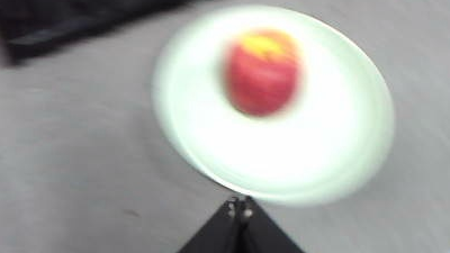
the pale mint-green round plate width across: 23.2 centimetres
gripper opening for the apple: 6.3 centimetres
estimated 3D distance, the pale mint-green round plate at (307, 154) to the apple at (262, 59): 9.3 centimetres
